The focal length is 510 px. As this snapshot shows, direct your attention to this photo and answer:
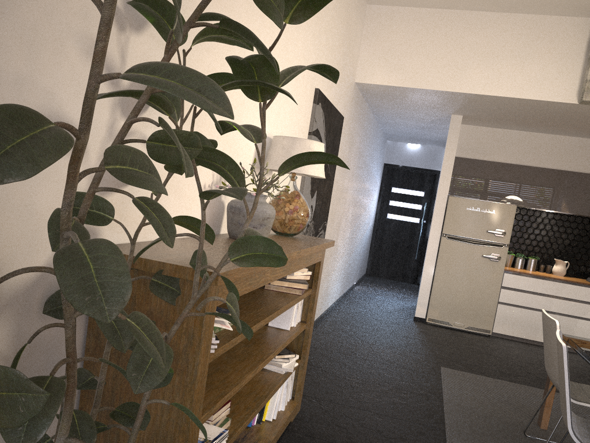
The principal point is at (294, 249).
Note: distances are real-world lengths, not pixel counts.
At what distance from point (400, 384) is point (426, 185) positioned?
6491 mm

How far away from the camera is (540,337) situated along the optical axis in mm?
6469

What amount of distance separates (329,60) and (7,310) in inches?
141

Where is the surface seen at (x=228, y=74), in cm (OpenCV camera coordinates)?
(-21, -56, 163)

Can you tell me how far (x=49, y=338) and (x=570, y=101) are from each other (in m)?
5.25

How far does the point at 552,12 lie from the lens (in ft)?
16.4

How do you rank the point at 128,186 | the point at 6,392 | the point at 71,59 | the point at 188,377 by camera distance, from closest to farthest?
the point at 6,392, the point at 71,59, the point at 188,377, the point at 128,186

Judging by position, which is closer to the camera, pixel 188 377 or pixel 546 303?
pixel 188 377

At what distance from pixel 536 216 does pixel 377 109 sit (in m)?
2.61

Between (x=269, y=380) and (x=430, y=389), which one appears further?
(x=430, y=389)

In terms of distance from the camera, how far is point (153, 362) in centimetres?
111

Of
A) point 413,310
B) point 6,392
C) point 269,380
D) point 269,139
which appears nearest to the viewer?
point 6,392

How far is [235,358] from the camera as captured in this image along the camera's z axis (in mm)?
2447

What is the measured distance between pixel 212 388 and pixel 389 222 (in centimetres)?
860

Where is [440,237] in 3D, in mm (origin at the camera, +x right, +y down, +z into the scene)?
(1998, -168, 7008)

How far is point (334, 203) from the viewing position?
223 inches

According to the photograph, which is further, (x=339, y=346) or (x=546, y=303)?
(x=546, y=303)

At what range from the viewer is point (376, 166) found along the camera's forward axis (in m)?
8.96

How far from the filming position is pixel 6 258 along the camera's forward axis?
132cm

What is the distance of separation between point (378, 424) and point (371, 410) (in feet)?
0.74

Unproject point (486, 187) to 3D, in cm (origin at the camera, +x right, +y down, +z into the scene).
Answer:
(253, -82, 674)

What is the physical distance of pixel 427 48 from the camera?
5.37 meters

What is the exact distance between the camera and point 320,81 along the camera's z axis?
4.11 m
